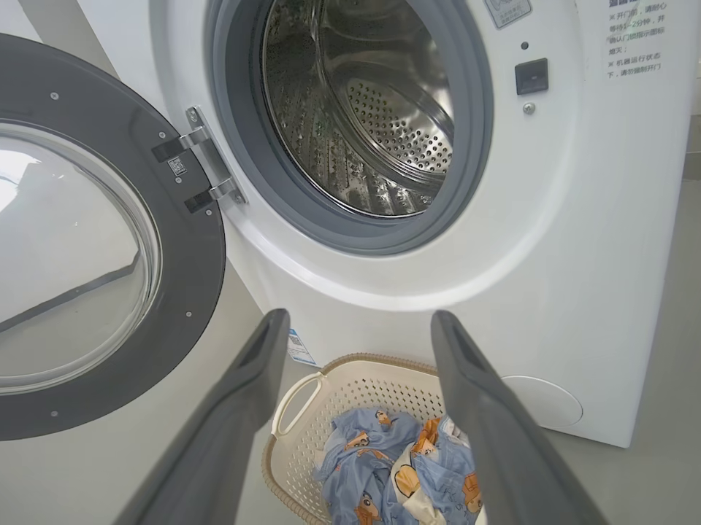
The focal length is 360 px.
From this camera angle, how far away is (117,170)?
0.430 metres

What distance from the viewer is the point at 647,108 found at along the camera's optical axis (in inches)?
9.44

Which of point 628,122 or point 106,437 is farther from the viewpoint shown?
point 106,437

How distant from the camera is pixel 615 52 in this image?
0.763 ft

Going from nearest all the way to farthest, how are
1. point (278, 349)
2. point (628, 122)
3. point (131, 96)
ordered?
point (278, 349) < point (628, 122) < point (131, 96)

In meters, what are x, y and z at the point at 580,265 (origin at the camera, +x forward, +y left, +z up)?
(0.323, -0.205, -0.003)

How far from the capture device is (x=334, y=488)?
0.475m

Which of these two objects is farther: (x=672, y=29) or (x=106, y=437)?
(x=106, y=437)

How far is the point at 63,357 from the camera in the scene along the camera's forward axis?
438 mm

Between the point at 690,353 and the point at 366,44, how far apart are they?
0.736 meters

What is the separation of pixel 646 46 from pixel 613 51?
0.057 feet

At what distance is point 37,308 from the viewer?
1.343 feet

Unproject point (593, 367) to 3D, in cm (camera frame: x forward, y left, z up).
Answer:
(38.0, -26.1, -11.3)

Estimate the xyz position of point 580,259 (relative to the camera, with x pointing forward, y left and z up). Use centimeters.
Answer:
(32.0, -20.2, 0.3)

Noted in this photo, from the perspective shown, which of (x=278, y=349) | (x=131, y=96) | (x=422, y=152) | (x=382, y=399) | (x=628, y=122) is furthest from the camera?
(x=422, y=152)

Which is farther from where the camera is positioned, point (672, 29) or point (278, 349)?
point (672, 29)

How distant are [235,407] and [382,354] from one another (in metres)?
0.512

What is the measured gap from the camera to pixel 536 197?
327 mm

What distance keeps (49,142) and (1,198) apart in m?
0.076

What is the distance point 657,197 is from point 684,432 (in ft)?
1.254

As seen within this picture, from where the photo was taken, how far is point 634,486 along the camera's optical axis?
0.411 m

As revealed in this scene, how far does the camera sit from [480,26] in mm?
280

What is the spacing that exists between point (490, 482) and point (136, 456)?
89.3cm
